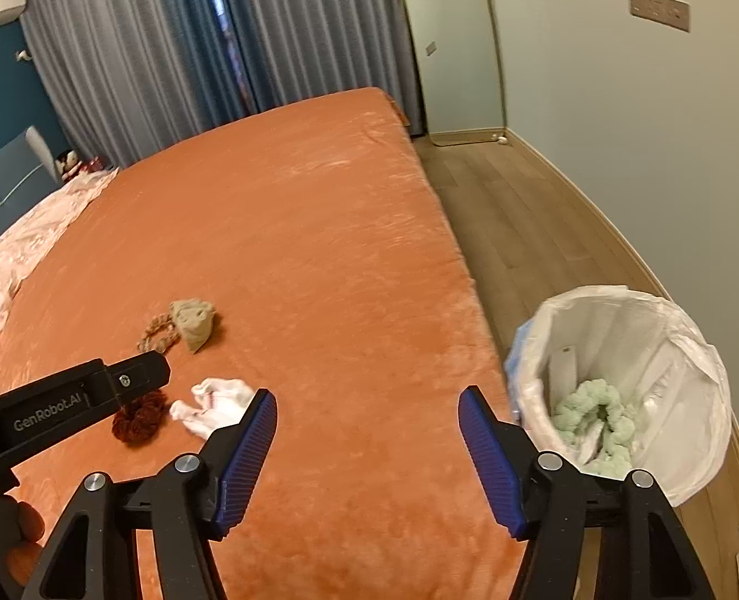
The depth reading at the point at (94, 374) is 8.7 cm.
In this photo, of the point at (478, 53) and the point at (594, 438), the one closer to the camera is the point at (594, 438).
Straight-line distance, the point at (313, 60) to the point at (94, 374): 199.4 cm.
